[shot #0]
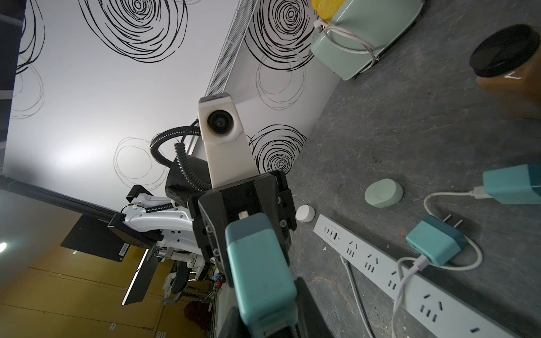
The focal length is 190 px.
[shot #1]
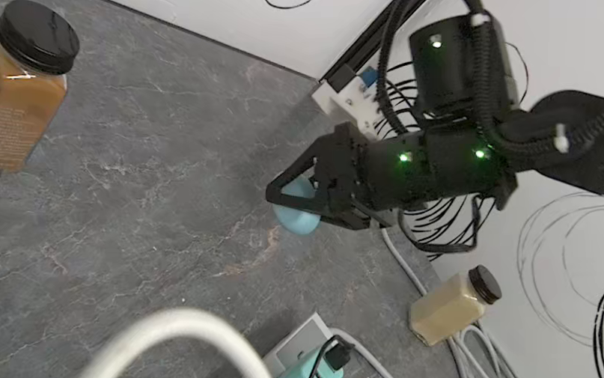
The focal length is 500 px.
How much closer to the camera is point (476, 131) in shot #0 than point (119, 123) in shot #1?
6.5 inches
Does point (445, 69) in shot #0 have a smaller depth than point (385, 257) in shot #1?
Yes
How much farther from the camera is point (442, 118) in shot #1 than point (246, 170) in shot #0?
8.7 inches
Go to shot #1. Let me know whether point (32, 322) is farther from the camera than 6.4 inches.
Yes
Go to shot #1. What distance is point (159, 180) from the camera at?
17.8 inches
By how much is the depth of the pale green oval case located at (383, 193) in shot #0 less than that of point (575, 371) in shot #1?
13.2 inches
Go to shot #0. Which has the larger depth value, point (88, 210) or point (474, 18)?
Point (88, 210)
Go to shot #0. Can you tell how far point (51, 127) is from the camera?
25.5 inches
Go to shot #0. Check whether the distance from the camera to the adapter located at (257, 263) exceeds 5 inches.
No
